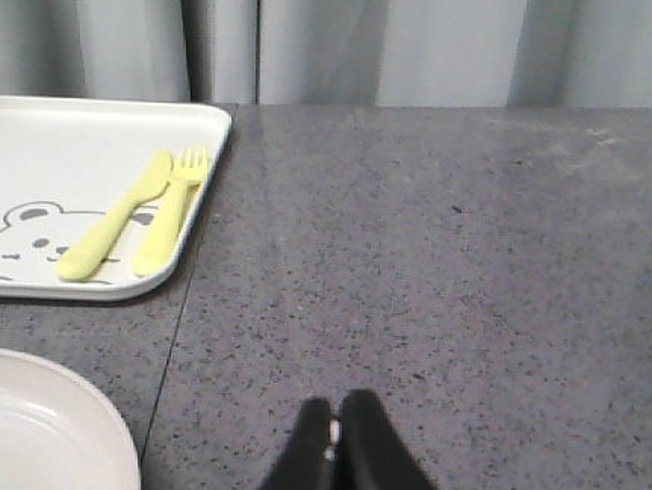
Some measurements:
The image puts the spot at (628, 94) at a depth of 69.9 centimetres.
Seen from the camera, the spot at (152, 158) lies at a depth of 56.6 centimetres.
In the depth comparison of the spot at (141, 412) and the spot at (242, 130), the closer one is the spot at (141, 412).
